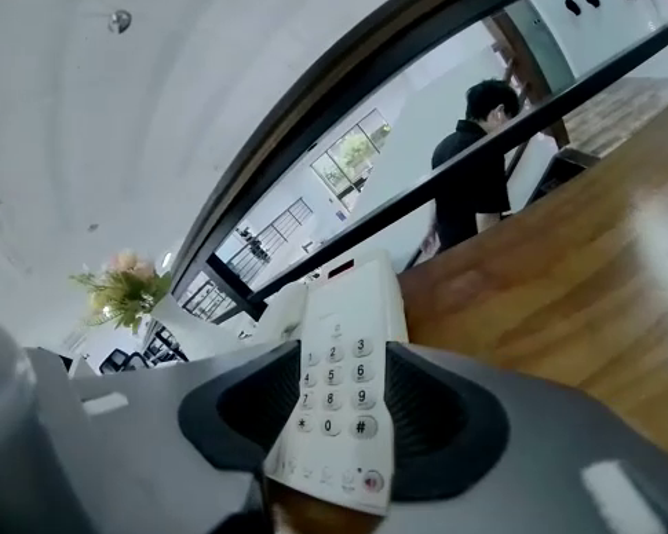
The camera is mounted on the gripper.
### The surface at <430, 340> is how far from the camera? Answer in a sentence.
The surface at <430, 340> has a depth from the camera of 0.201 meters.

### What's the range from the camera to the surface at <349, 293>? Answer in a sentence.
In this image, the depth of the surface at <349, 293> is roughly 0.242 meters.

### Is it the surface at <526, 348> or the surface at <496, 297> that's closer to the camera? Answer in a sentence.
In this photo, of the surface at <526, 348> and the surface at <496, 297>, the one closer to the camera is the surface at <526, 348>.

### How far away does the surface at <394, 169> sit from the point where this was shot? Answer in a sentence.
Looking through the camera, the surface at <394, 169> is about 1.557 meters away.

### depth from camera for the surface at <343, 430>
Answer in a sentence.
The surface at <343, 430> has a depth from the camera of 0.144 meters.

